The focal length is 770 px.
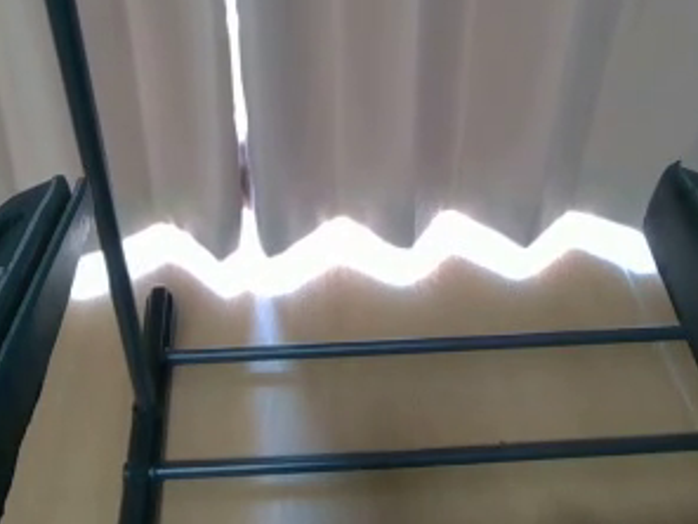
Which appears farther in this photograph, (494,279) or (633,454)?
(494,279)

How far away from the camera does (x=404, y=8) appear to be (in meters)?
0.855

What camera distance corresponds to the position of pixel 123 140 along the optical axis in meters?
0.991

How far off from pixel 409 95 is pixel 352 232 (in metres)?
0.251

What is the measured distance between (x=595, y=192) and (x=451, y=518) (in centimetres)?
50.9

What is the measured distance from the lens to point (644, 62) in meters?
0.948

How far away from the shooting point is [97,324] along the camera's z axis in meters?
1.003

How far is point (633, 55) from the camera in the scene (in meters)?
0.944

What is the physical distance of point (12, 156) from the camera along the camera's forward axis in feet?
3.305

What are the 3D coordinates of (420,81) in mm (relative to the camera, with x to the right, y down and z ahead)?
(84, -217, 918)

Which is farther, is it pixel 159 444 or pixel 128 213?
pixel 128 213

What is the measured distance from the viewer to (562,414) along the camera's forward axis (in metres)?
0.927

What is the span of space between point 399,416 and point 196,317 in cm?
30.1

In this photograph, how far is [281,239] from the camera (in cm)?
108.8

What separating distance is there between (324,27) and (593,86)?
13.44 inches

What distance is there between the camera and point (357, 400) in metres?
0.938

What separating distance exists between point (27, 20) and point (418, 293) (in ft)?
1.963

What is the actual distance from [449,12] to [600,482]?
0.547 meters

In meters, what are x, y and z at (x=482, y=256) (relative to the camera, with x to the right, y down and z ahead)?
(0.187, -0.011, 1.113)

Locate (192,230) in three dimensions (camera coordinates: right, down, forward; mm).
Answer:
(-226, -48, 1092)
